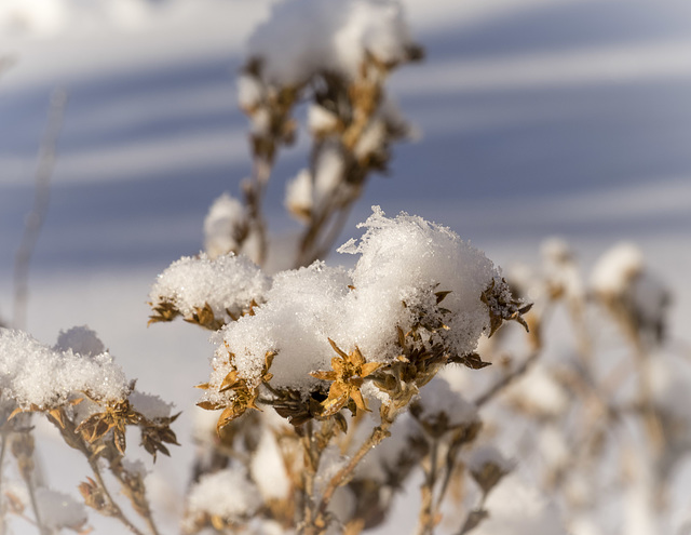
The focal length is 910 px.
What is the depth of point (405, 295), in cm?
14.9
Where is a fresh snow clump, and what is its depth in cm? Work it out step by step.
Pixel: (358, 305)
Endpoints: (213, 363), (488, 259)
Size in pixels = √((488 - 213)² + (363 - 259)²) = 294 px
Actual size ≈ 5.0 cm
Distance = focal length × actual size / size in pixels = 910 × 5.0 / 294 = 15.5 cm
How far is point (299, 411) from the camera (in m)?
0.16
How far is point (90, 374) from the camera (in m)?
0.16
